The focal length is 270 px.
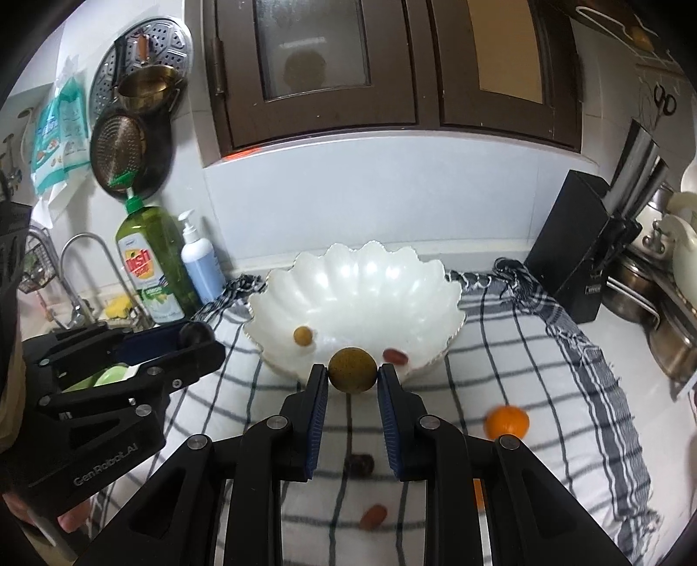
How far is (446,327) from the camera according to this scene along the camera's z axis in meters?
0.304

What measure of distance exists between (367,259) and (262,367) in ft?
0.785

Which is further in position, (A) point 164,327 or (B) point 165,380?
(A) point 164,327

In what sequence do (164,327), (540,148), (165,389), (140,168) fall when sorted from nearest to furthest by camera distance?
(165,389), (164,327), (140,168), (540,148)

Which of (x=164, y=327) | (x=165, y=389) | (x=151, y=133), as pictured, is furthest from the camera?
(x=151, y=133)

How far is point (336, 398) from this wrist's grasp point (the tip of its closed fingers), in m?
0.185

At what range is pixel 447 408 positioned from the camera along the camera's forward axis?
10.57 inches

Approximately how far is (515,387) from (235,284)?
475mm

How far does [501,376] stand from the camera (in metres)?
0.288

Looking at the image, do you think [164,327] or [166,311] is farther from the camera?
[166,311]

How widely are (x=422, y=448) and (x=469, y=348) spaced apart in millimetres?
301

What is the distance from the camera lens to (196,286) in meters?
0.427

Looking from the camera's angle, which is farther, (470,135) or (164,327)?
(470,135)

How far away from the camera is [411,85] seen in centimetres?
34.3

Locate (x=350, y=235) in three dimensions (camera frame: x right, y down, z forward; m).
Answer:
(-0.003, -0.110, 0.454)

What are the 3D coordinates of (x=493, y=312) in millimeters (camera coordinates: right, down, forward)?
(221, 20, 381)

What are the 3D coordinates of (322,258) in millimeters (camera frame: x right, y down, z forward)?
(-50, -69, 442)

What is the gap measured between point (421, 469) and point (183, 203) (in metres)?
0.521

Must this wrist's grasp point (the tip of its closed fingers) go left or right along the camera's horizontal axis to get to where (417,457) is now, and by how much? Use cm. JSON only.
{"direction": "right", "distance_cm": 1.7}

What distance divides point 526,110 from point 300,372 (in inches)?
23.48

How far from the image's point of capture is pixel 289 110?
37.2cm

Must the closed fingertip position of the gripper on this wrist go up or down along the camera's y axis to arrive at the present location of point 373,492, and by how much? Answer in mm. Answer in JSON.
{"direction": "down", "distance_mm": 144}

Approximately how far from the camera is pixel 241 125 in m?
0.380

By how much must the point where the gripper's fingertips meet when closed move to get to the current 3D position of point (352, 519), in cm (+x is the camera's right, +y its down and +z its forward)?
(-0.2, 16.2, 5.4)

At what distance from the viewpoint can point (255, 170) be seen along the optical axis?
377 millimetres

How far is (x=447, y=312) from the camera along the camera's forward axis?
1.064 ft

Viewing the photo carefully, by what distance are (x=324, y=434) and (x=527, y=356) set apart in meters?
0.280
